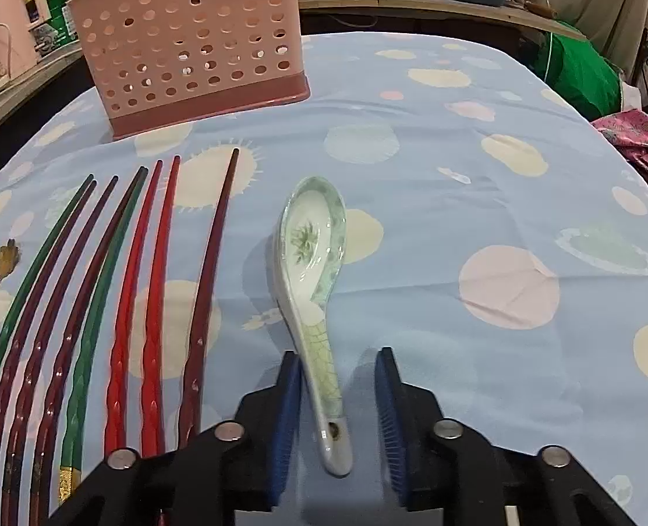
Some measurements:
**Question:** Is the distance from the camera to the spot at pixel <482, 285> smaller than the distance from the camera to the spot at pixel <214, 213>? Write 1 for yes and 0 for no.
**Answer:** 1

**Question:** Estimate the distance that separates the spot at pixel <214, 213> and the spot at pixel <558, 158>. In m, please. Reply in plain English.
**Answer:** Close to 0.230 metres.

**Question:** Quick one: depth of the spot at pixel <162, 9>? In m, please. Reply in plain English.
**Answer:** 0.199 metres, roughly.

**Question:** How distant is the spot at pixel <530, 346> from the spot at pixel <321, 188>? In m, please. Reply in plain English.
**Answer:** Just about 0.111 metres.

